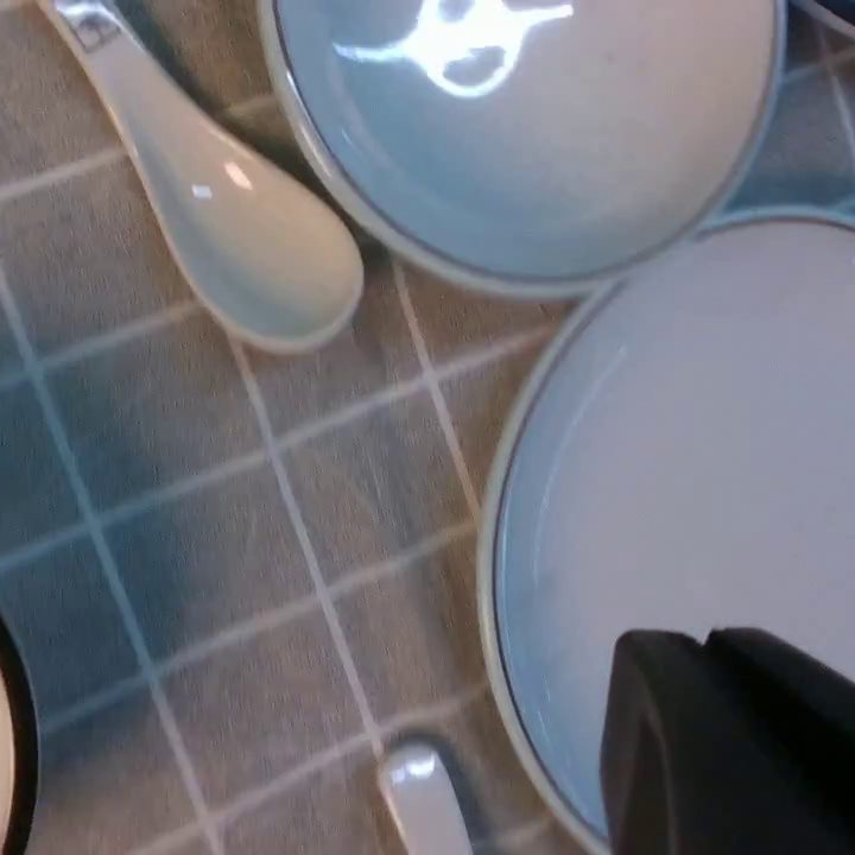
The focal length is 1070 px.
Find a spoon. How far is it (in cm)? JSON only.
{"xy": [415, 776], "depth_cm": 27.8}
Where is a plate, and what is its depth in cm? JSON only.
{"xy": [764, 473], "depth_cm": 29.4}
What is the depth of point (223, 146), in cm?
25.0
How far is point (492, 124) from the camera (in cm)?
27.7
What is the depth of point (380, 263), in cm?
27.1
